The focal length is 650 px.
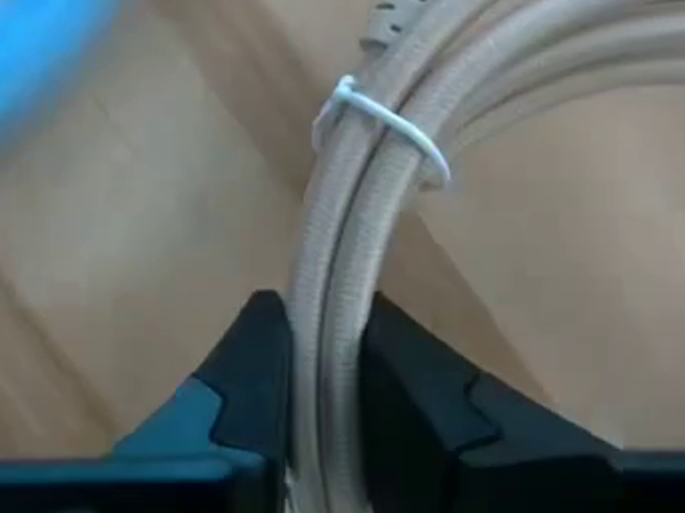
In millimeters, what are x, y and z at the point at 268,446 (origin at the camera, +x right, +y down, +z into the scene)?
(-7, 18, 62)

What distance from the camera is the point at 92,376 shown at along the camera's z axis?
0.426 ft

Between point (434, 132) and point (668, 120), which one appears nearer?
point (434, 132)

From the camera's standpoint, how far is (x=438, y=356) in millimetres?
85

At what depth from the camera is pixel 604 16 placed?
101 millimetres

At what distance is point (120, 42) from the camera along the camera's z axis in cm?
12.8

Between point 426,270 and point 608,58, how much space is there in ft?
0.170

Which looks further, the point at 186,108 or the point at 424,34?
the point at 186,108

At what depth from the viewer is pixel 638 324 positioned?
0.142 m

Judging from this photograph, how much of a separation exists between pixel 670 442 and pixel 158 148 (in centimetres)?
12.1

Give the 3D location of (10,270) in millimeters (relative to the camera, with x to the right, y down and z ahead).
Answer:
(-68, 3, 127)

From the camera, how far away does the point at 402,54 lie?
0.092 meters

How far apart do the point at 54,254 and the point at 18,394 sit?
30 mm

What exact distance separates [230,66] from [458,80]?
0.185 feet

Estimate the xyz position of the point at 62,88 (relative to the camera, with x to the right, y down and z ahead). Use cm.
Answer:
(-5.8, -3.5, 12.7)

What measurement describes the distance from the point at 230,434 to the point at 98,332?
77mm

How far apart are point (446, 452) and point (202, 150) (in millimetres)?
85

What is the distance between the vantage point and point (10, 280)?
5.00 inches

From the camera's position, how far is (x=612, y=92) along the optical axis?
138mm

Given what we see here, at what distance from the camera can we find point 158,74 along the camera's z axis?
0.129 metres
